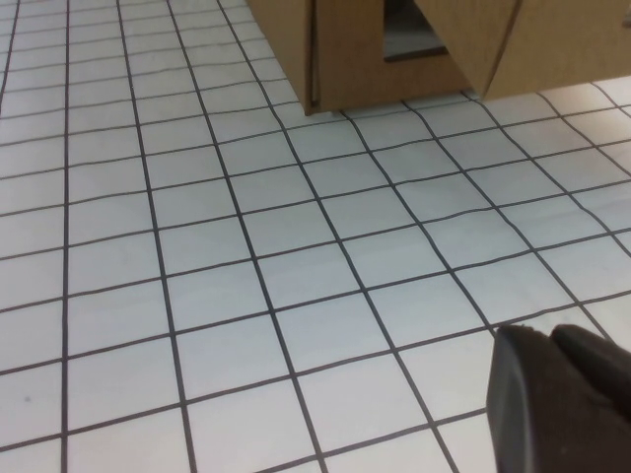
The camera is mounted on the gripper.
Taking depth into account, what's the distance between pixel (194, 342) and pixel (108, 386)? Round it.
~4 centimetres
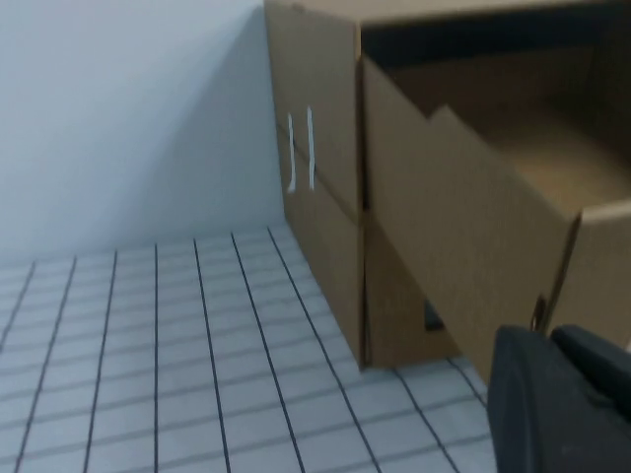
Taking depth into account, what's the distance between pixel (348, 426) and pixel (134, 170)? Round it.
~41 centimetres
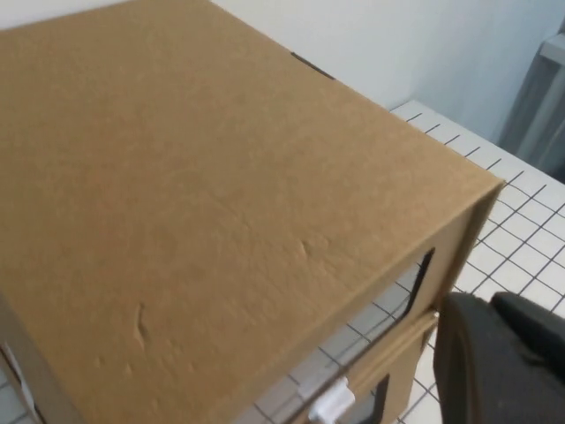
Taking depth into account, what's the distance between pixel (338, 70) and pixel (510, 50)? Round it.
~53 centimetres
